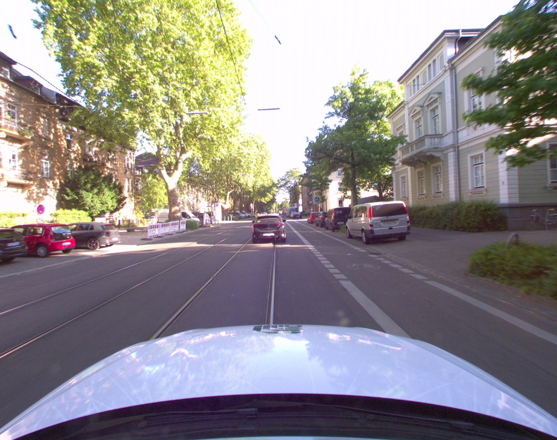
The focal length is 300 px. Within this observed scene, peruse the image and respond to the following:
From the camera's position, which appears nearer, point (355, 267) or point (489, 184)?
point (355, 267)

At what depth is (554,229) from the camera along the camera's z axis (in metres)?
13.9

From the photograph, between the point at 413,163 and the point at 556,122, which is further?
the point at 413,163

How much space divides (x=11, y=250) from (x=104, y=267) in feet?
16.2

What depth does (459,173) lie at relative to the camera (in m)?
17.8

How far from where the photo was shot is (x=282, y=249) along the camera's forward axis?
12.1 meters

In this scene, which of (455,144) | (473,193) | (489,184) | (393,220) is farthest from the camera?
(455,144)

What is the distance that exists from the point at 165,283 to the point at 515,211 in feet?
50.9

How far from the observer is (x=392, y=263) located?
351 inches

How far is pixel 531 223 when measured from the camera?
46.5 ft

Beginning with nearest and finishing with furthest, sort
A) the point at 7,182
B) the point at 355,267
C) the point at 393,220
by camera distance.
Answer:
the point at 355,267
the point at 393,220
the point at 7,182

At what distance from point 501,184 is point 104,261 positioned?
17.8m

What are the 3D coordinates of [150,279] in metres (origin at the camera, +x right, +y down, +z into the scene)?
(-3.07, 1.41, 7.21)

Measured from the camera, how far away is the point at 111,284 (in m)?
6.92

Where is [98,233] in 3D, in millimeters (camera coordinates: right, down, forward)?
(-9697, 742, 16092)

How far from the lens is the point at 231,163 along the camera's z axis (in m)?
65.2

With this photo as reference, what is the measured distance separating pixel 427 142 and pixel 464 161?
2562 mm

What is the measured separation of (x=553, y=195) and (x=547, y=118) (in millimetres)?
11957

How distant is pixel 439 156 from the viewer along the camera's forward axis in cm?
1949

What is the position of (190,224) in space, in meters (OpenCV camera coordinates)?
(-9.35, 0.40, 31.63)

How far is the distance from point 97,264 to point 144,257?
4.87 feet

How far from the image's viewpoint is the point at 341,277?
702 cm
